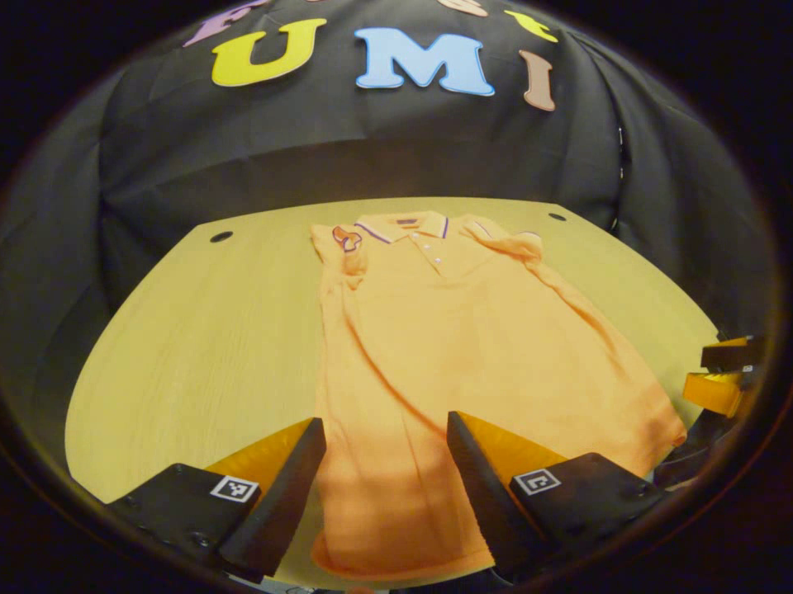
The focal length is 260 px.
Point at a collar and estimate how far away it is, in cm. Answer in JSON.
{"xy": [390, 228], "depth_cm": 47.3}
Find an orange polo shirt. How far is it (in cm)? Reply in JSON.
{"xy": [463, 331], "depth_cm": 26.0}
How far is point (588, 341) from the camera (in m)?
0.232
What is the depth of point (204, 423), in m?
0.179
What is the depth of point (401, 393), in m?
0.205
